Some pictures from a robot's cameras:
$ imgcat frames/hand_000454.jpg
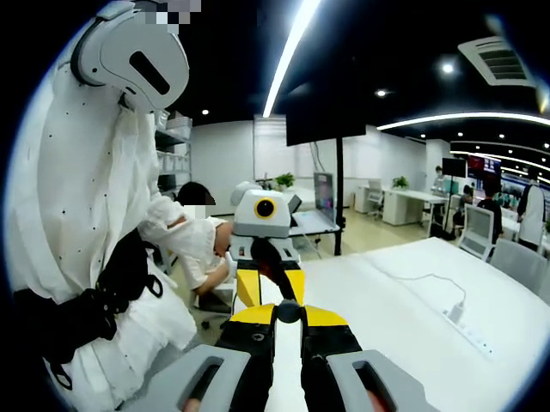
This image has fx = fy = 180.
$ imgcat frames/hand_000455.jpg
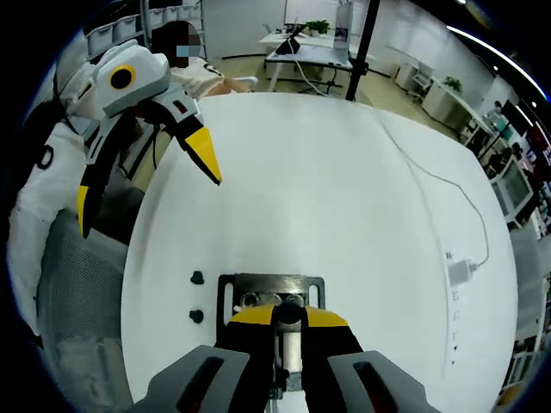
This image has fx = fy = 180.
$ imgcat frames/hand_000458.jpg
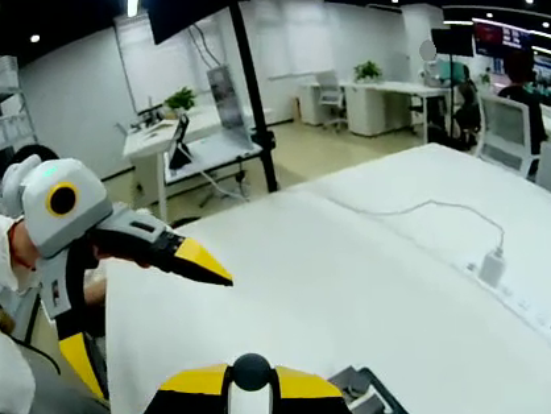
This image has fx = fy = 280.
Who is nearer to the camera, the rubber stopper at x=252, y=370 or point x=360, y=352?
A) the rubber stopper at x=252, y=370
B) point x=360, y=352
A) the rubber stopper at x=252, y=370
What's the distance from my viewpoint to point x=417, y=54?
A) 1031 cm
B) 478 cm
B) 478 cm
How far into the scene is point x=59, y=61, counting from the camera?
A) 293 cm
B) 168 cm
A) 293 cm
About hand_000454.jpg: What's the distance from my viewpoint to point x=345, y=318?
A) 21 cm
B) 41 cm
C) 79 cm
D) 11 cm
B) 41 cm
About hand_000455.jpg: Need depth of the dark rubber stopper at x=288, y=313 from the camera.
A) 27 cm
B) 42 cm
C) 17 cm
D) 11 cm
D) 11 cm
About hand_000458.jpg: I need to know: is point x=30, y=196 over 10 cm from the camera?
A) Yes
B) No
A) Yes
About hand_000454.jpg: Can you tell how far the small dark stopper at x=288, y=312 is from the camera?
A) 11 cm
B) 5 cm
A) 11 cm
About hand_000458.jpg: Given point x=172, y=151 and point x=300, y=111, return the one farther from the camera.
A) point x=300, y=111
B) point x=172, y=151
A) point x=300, y=111
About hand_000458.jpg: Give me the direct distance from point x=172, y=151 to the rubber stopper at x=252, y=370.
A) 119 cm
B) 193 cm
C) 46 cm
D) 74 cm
D) 74 cm
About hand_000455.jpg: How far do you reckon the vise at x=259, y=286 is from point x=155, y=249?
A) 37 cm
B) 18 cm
B) 18 cm
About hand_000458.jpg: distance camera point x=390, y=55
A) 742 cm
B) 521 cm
B) 521 cm
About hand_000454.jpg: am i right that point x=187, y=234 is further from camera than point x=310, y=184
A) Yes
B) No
B) No
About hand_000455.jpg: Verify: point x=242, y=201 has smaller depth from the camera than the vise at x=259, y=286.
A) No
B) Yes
A) No
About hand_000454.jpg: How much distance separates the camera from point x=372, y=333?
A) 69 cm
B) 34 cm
B) 34 cm
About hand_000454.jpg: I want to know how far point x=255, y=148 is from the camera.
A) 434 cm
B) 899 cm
A) 434 cm
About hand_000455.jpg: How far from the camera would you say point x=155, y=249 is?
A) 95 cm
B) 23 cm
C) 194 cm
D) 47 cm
B) 23 cm
